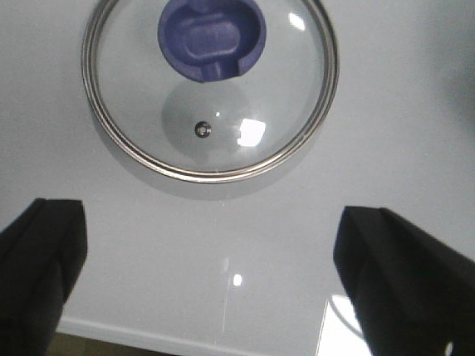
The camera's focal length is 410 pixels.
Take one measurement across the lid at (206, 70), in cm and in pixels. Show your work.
Physical span: about 17.2 cm
Opposite edges: (82, 70), (337, 70)
Apparent span = 337 - 82 = 255 px
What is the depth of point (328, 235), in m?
0.268
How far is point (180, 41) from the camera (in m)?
0.225
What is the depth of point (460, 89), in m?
0.279
